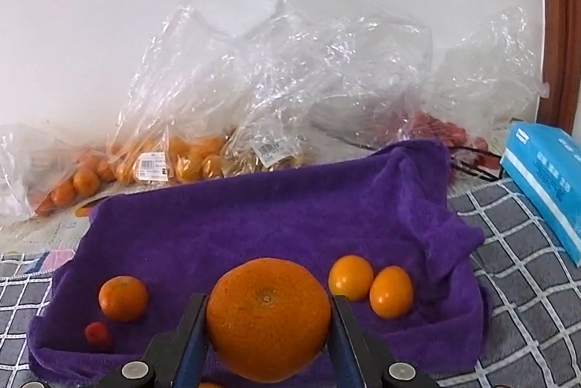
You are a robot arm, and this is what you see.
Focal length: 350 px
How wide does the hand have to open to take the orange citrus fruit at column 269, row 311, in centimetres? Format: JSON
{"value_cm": 3.8}

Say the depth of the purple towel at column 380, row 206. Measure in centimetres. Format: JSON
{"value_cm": 32.8}

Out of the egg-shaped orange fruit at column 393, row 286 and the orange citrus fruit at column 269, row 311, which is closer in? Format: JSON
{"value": "orange citrus fruit"}

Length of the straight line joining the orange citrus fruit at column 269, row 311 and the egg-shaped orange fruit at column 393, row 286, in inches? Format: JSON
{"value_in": 6.2}

